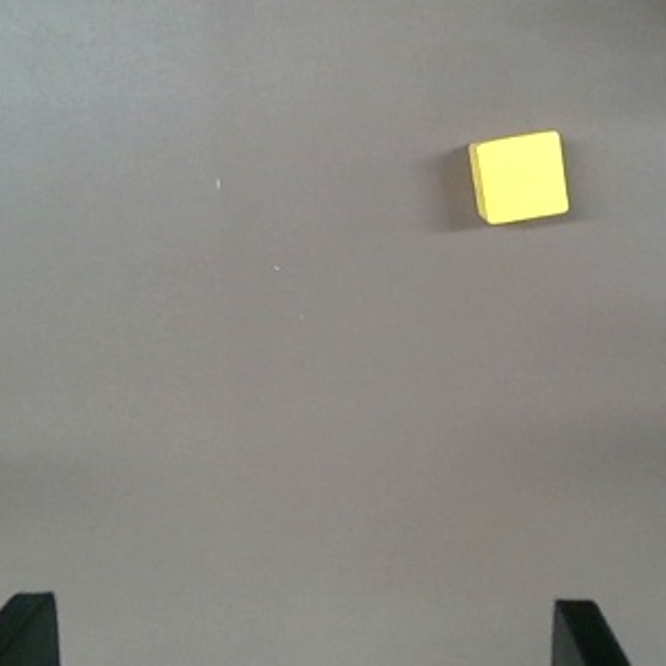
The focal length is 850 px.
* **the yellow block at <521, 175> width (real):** 5.3 centimeters
